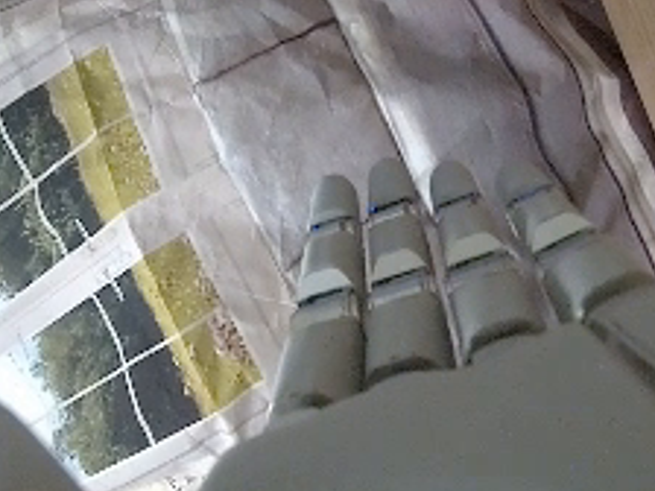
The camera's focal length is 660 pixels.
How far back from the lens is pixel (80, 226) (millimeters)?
approx. 638 millimeters
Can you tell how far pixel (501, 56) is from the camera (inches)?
approx. 23.5 inches
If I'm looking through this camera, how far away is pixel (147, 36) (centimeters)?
approx. 63.7 centimeters
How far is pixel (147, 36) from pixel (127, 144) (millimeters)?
approx. 102 millimeters
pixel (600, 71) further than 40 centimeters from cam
yes
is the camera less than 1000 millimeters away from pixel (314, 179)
yes
